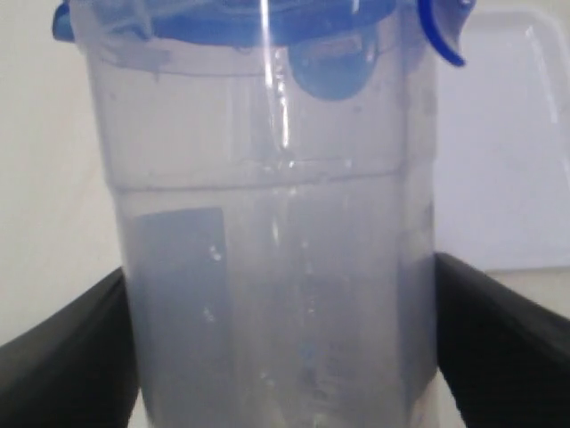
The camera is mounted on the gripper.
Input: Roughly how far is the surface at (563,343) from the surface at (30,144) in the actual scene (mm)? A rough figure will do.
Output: Around 352 mm.
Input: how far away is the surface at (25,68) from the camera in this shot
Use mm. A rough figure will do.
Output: Approximately 352 mm.
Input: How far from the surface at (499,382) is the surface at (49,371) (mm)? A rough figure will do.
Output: Estimated: 79 mm.
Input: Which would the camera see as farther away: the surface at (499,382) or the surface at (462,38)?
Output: My answer is the surface at (462,38).
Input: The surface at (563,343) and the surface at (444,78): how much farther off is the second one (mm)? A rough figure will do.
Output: Estimated 266 mm.
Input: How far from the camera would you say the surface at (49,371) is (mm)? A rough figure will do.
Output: About 72 mm from the camera.
